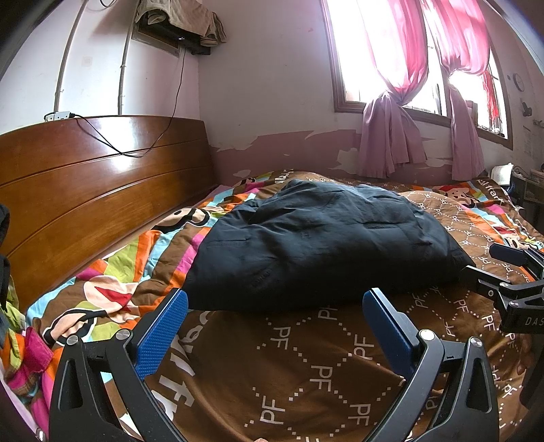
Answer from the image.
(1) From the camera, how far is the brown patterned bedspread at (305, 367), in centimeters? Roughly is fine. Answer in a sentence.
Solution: The brown patterned bedspread at (305, 367) appears at a camera distance of 20 centimeters.
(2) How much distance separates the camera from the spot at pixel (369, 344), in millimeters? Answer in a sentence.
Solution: Measured from the camera, the spot at pixel (369, 344) is 204 millimeters away.
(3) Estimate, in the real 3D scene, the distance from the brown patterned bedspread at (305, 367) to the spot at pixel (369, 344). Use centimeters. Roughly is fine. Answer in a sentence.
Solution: The actual distance between the brown patterned bedspread at (305, 367) and the spot at pixel (369, 344) is close to 8 centimeters.
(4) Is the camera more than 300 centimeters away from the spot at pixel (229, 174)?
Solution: Nope.
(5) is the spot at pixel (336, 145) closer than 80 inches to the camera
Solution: Yep.
